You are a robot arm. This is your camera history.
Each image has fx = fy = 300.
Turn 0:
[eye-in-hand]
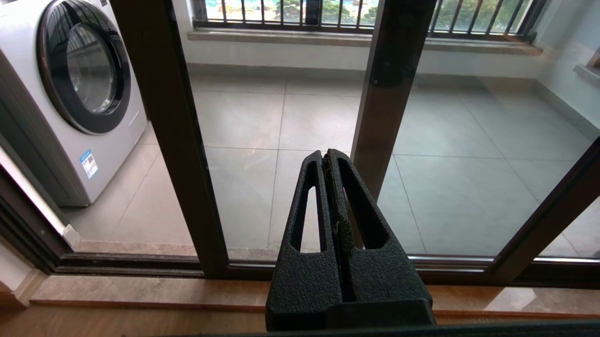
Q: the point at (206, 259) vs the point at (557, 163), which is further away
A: The point at (206, 259).
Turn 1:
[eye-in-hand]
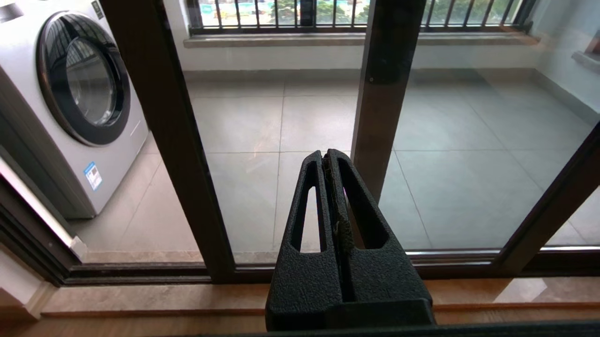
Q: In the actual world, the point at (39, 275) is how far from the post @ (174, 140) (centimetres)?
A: Approximately 75.4 cm.
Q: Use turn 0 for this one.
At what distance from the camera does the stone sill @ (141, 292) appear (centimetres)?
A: Approximately 93.7 cm.
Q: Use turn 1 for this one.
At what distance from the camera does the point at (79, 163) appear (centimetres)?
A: Approximately 108.8 cm.
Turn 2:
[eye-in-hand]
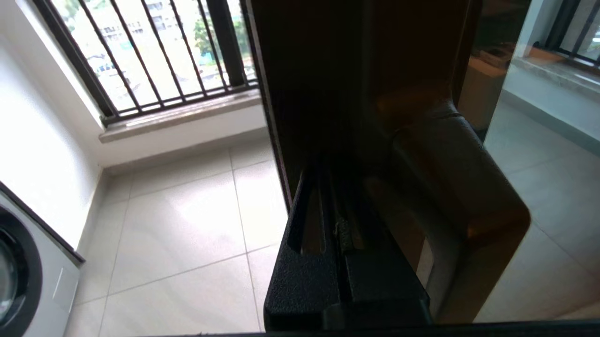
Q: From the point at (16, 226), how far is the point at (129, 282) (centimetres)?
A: Approximately 49.9 cm.
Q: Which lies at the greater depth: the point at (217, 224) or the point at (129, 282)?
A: The point at (217, 224).
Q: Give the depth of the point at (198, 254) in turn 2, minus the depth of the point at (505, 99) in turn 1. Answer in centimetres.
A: 93.2 cm.
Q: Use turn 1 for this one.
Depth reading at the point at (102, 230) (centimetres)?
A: Approximately 128.2 cm.
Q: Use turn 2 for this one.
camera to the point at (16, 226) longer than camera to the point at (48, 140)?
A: No.
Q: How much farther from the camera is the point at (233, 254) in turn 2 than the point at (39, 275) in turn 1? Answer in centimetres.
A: 51.9 cm.
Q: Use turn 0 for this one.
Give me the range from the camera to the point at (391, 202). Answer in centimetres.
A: Approximately 74.7 cm.
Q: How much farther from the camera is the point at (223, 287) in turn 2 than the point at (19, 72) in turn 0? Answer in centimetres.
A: 47.1 cm.
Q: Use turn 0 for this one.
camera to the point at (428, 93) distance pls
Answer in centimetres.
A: Approximately 52.8 cm.
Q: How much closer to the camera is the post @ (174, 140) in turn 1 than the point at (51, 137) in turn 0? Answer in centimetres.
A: 38.0 cm.
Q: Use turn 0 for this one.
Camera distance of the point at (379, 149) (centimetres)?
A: Approximately 62.9 cm.
